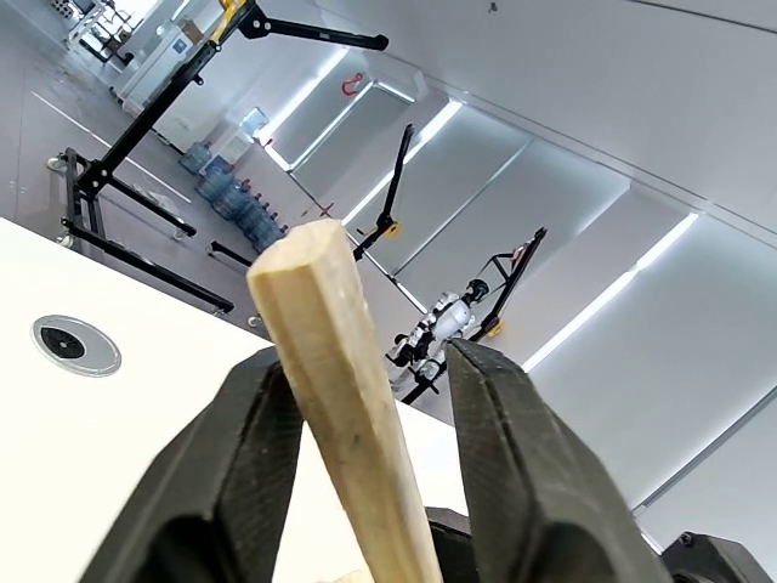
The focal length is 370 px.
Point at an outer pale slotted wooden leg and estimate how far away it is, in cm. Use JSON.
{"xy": [304, 279], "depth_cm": 6.3}
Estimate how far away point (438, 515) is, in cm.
13.9
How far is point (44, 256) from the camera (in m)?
0.311
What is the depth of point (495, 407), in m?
0.063
